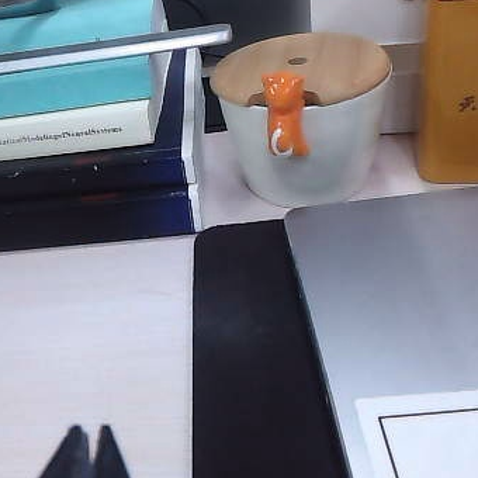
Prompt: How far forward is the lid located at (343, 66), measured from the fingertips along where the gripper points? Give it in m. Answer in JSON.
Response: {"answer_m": 0.286}

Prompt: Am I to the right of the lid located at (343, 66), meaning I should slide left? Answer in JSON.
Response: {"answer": false}

